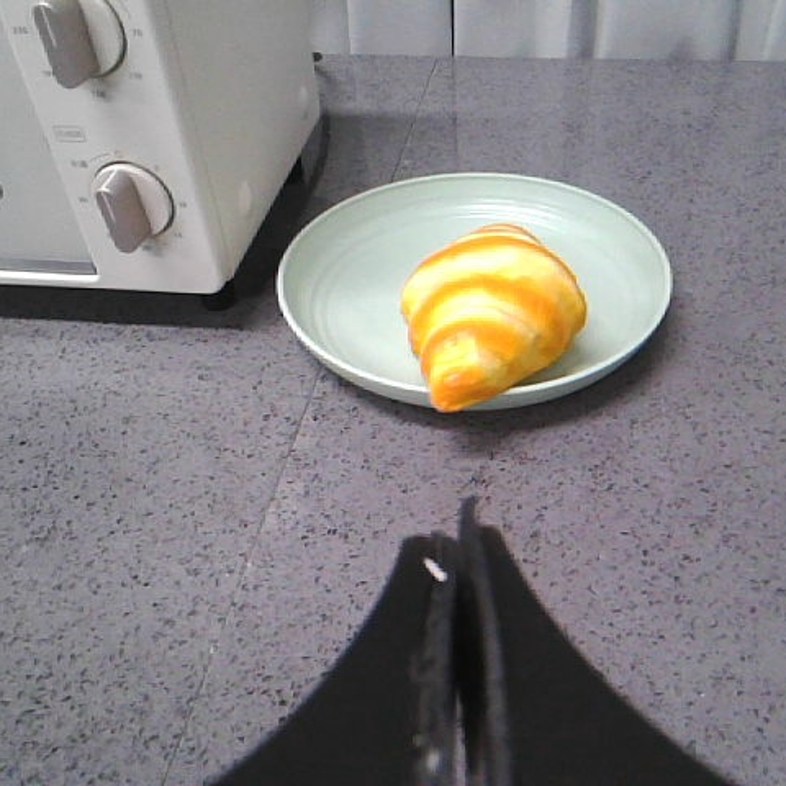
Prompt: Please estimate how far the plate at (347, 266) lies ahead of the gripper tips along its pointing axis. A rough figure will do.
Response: 34 centimetres

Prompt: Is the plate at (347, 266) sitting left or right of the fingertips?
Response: left

